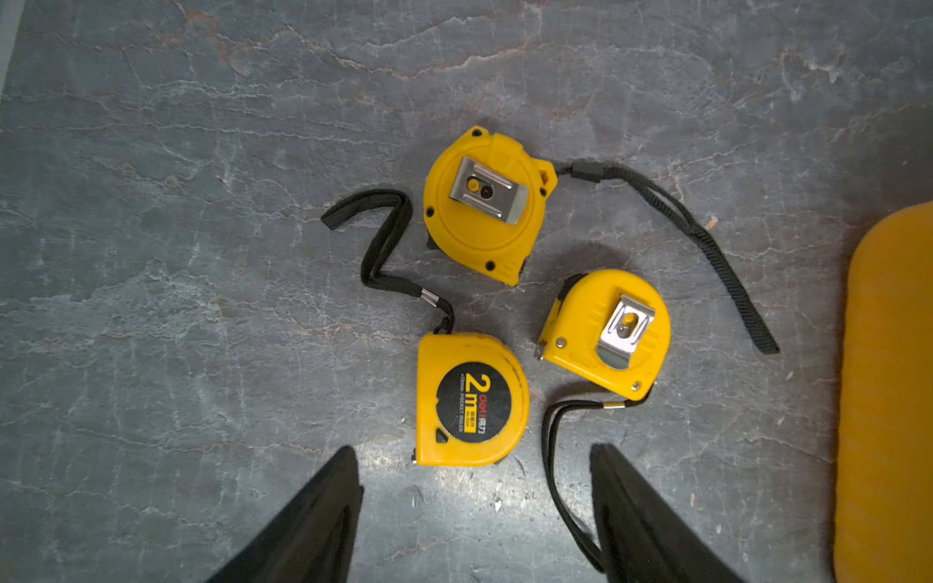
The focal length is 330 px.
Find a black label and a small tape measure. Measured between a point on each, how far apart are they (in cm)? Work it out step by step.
Black label: at (474, 397), depth ≈ 15.4 cm
Small tape measure: at (490, 187), depth ≈ 15.1 cm
Difference in the image plane ≈ 9.2 cm
Depth difference = 15.4 - 15.1 = 0.3 cm
Distance = √(difference in the image plane² + depth difference²) = √(9.2² + 0.3²) = 9.2 cm
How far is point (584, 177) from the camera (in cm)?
17.6
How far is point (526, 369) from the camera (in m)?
0.18
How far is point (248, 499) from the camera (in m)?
0.17
